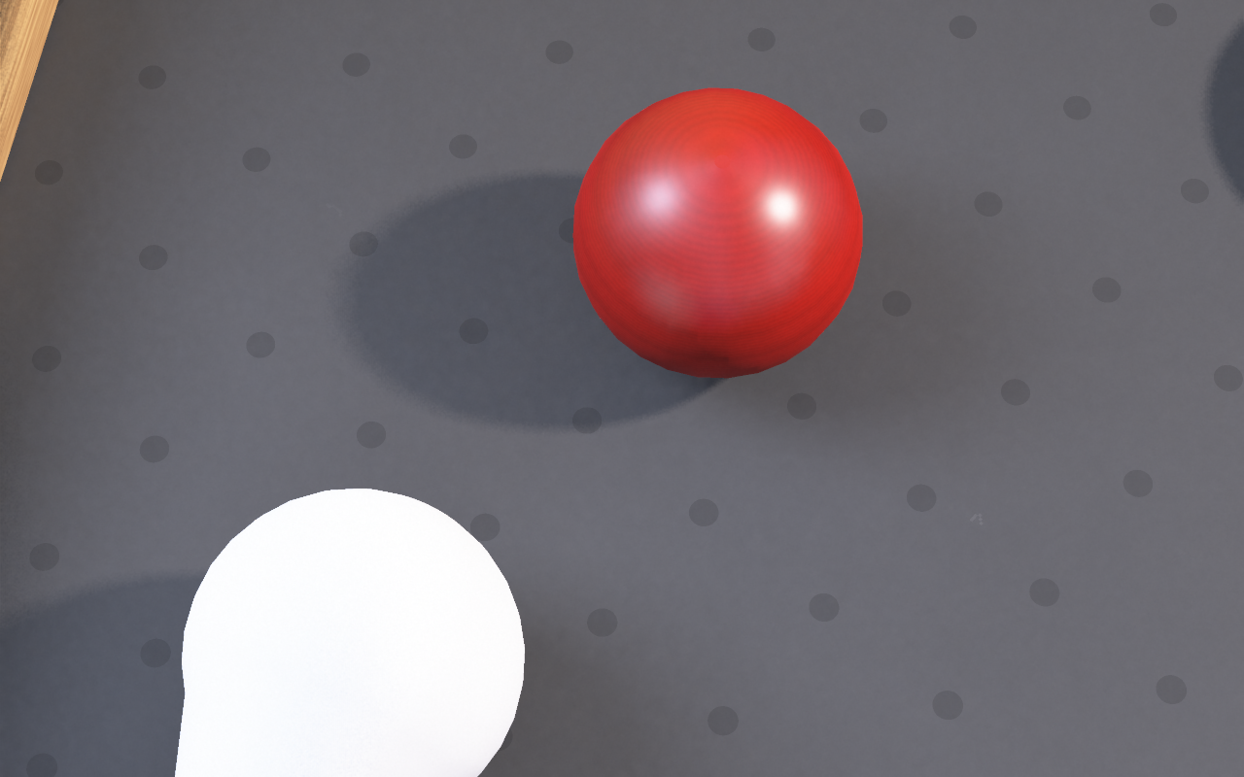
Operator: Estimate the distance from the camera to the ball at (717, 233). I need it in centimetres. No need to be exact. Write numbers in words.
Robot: forty-one centimetres
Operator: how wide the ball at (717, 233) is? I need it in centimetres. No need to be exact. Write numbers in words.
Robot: four centimetres
